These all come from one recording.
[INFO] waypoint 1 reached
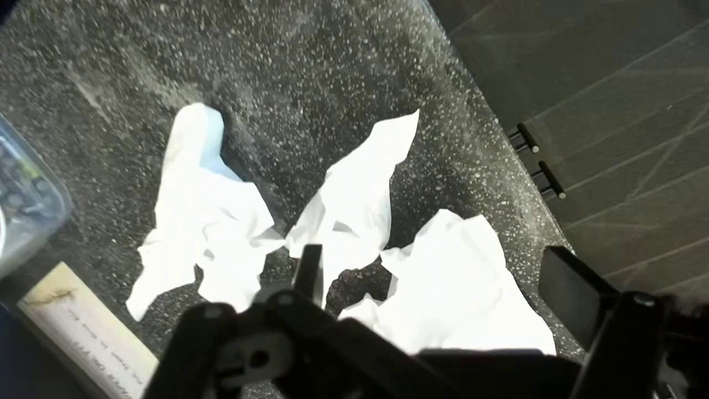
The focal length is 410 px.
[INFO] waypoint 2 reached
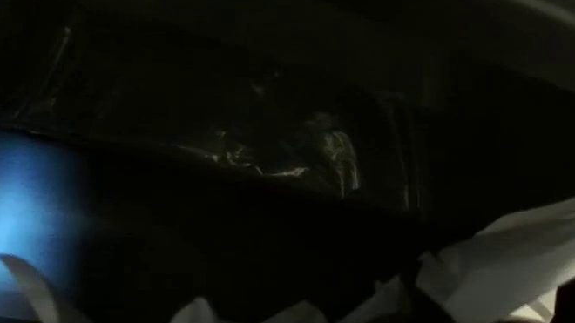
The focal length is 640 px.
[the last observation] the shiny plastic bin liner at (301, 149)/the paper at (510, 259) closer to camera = the paper
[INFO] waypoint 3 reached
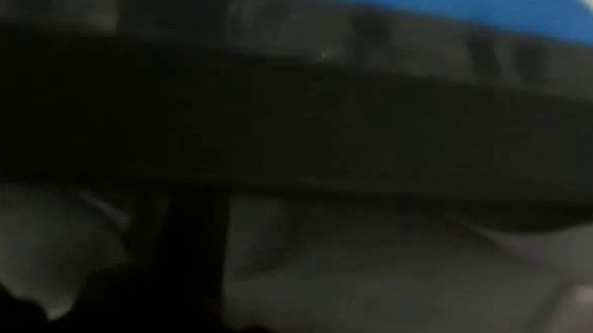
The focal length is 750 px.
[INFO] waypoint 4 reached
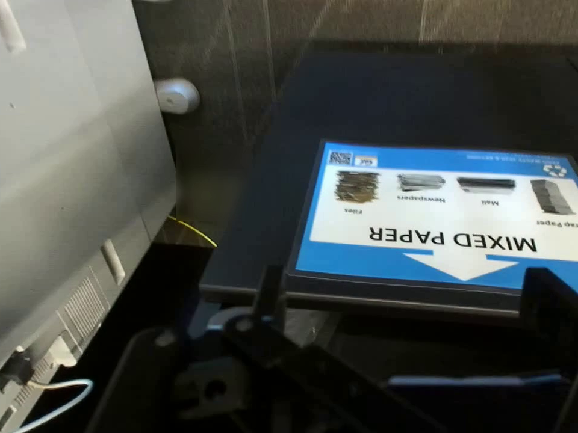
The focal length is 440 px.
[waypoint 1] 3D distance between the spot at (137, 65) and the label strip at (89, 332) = 34.6 centimetres
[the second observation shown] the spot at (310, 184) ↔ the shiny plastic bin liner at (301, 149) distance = 2.8 centimetres
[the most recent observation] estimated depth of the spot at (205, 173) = 116.1 centimetres
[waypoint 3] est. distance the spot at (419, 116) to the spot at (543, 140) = 2.0 centimetres
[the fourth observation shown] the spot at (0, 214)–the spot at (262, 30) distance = 57.3 centimetres
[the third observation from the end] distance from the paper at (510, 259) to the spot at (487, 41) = 6.8 centimetres
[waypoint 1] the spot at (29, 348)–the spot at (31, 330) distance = 2.4 centimetres
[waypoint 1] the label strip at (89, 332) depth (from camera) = 50.1 centimetres
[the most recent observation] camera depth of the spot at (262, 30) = 90.2 centimetres
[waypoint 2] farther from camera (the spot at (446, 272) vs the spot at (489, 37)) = the spot at (446, 272)
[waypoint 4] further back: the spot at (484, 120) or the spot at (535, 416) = the spot at (484, 120)
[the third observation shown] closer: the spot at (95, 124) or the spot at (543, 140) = the spot at (95, 124)
